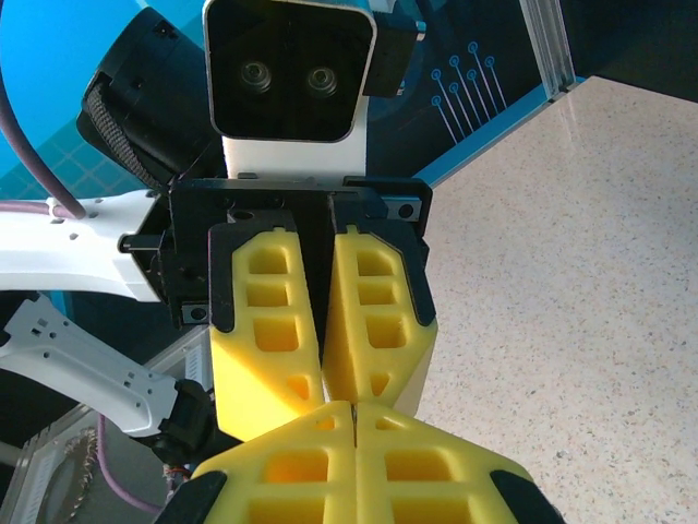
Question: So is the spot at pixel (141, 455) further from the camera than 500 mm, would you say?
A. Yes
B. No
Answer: A

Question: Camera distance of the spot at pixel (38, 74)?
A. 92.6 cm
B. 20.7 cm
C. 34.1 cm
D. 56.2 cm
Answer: D

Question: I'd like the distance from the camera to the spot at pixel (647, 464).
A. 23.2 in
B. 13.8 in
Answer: B

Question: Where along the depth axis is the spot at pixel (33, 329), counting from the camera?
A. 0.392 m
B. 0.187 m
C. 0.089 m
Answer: A

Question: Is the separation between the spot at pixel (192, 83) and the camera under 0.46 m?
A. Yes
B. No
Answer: A

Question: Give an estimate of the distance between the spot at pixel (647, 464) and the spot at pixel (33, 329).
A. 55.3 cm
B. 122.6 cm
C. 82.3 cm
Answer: A

